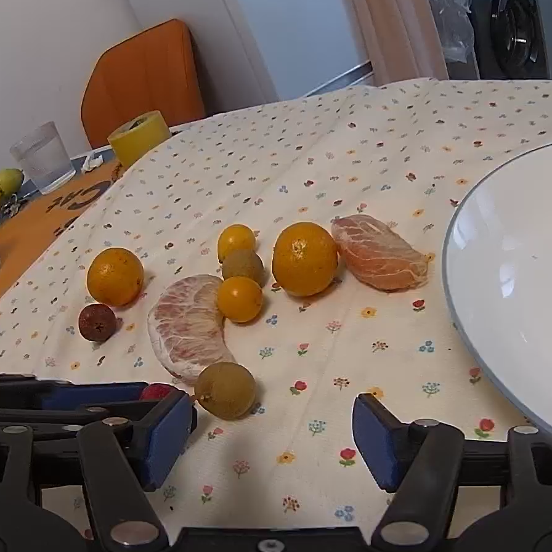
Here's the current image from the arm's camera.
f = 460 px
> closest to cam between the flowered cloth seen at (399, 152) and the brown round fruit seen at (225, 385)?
The brown round fruit.
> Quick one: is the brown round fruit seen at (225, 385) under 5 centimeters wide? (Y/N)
Y.
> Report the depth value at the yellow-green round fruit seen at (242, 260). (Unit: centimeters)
27.1 centimeters.
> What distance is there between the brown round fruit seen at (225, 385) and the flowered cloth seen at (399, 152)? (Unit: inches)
9.4 inches.
